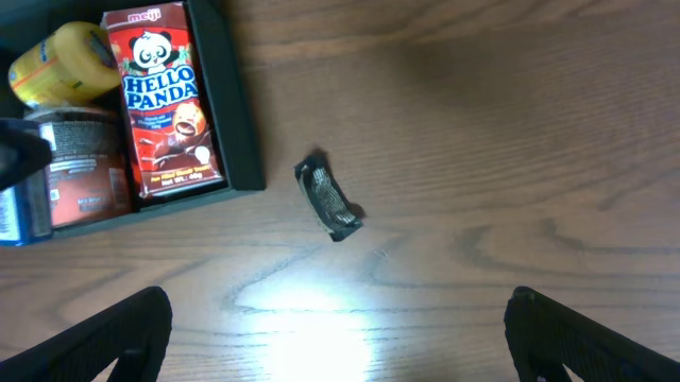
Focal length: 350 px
Query: Which way and how far, on each of its three axes, should the hand travel to reach the red snack box @ 150,36?
a. left 6 inches, up 3 inches, forward 8 inches
b. right 6 inches, up 3 inches, forward 8 inches
c. left 6 inches, down 3 inches, forward 8 inches
d. right 6 inches, down 3 inches, forward 8 inches
Result: a.
